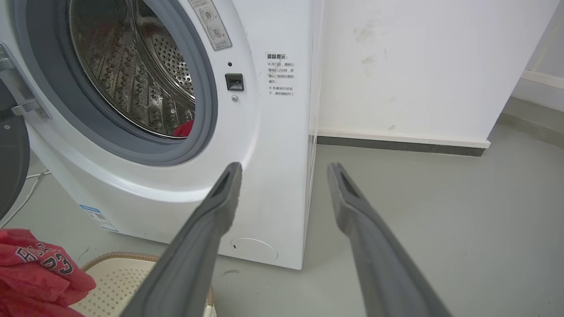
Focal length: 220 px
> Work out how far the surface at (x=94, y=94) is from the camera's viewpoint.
around 0.44 m
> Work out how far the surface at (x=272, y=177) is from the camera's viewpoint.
around 0.34 m
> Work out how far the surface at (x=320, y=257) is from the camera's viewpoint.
around 0.57 m
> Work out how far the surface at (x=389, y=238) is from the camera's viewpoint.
around 0.07 m
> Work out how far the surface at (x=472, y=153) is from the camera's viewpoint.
around 0.85 m
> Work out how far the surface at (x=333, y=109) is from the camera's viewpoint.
around 0.88 m
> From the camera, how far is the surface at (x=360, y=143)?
around 0.94 m
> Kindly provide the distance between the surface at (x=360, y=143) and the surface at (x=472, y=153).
around 0.44 m
